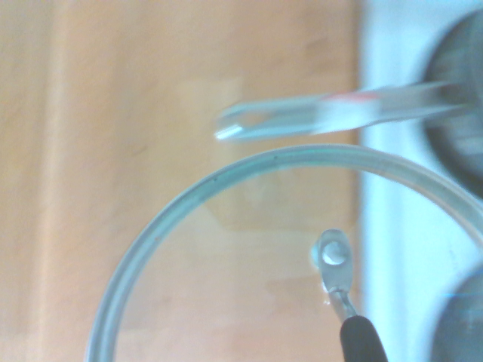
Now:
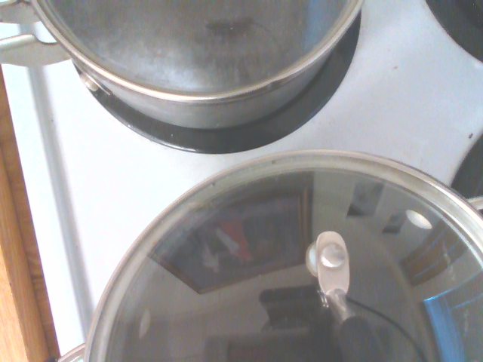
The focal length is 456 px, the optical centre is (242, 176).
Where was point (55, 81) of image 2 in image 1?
[397, 135]
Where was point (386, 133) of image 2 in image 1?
out of view
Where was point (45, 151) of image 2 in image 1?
[385, 183]
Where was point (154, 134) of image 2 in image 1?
[467, 184]
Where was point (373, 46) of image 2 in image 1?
out of view
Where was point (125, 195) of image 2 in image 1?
[439, 226]
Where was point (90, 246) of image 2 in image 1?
[410, 258]
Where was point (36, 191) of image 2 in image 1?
[376, 211]
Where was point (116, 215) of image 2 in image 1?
[431, 239]
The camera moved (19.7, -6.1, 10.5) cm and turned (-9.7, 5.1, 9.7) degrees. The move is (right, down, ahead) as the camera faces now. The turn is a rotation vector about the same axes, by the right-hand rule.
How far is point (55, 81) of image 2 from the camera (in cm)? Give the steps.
Same point in image 1: (397, 135)
Lens distortion: small
With the camera's turn undone = (397, 135) rotated by (9.7, -5.1, -9.7) degrees = (342, 35)
Disparity in x = 342 - 55 = 287 px
Pixels from centre = 342 - 242 = 100 px
Depth = (focal length · move right - pixels from centre · move ahead) / disparity = (456 · 19.7 - 100 · 10.5) / 287 = (8983.2 - 1050) / 287 = 7933.2 / 287 = 27.6 cm
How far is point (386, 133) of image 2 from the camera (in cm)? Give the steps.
Same point in image 1: out of view, so can't triangulate
Estimated depth ≈ 29.3 cm
